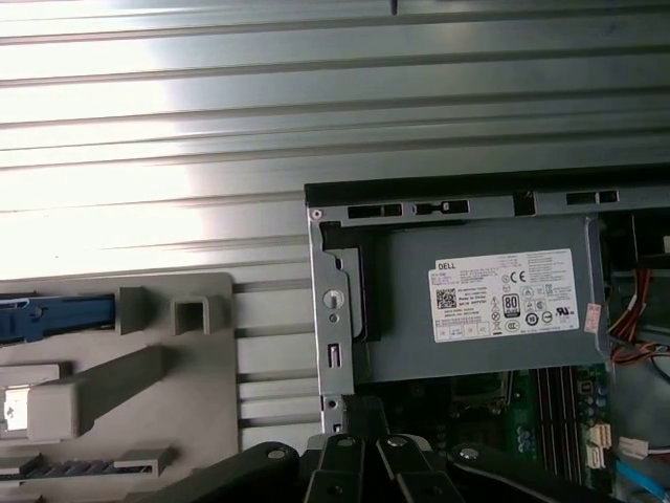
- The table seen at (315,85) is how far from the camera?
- 379 mm.
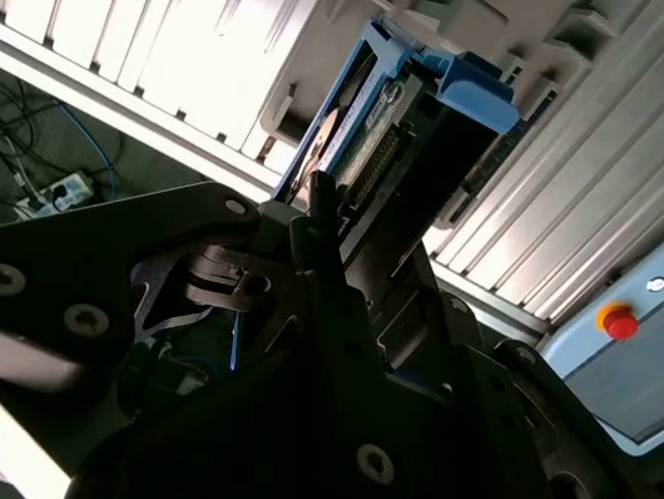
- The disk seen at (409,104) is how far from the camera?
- 127 mm.
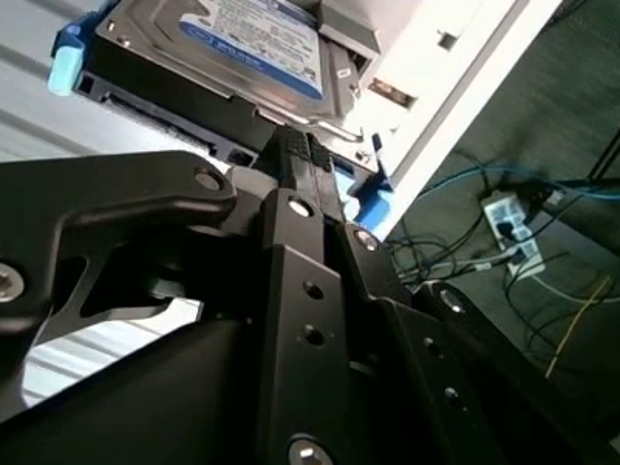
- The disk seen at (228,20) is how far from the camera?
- 240 mm.
